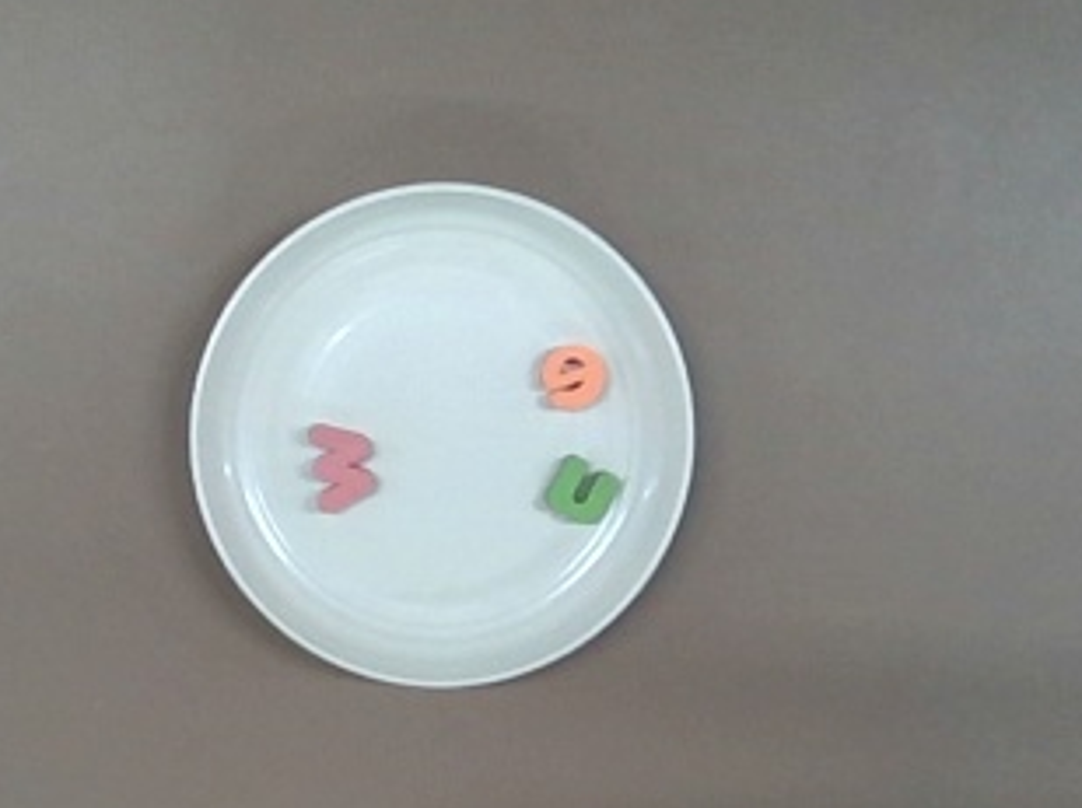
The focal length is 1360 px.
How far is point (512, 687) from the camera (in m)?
0.57
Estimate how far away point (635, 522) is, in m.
0.55
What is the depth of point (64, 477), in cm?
55.8
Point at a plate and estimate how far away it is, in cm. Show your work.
Position in the image: (397, 404)
Endpoints: (190, 437), (691, 437)
Size in the image = 691 - 190 = 501 px
Real size ≈ 19.8 cm
Distance = focal length × real size / size in the image = 1360 × 19.8 / 501 = 53.7 cm
